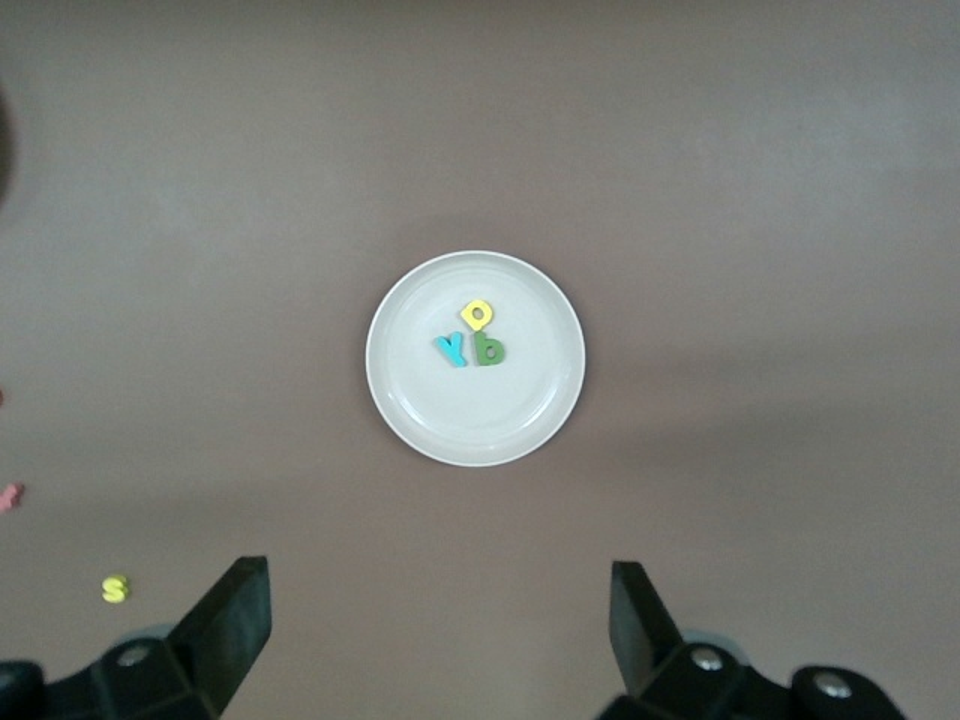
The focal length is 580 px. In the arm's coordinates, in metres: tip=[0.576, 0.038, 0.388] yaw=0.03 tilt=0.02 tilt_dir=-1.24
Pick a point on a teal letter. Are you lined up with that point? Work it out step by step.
Teal letter: at (452, 348)
Going straight down, the gripper lands at: (465, 369)
Offset right in the image ≈ -0.011 m
Offset up in the image ≈ 0.020 m
Image right, in the arm's axes = (cos(yaw), sin(yaw)) = (cos(0.03), sin(0.03)) = (1.000, 0.030)
Image up, in the arm's axes = (-sin(yaw), cos(yaw)) = (-0.030, 1.000)
Move = offset right × image right + offset up × image up = -0.011 × (1.000, 0.030) + 0.020 × (-0.030, 1.000) = (-0.012, 0.020) m
Goal = tip + move = (0.576, 0.038) + (-0.012, 0.020) = (0.564, 0.058) m
Distance to move = √((-0.012)² + 0.020²) = 0.023 m
Lined up (within 0.02 m)? 0.023 ≥ 0.02, so no
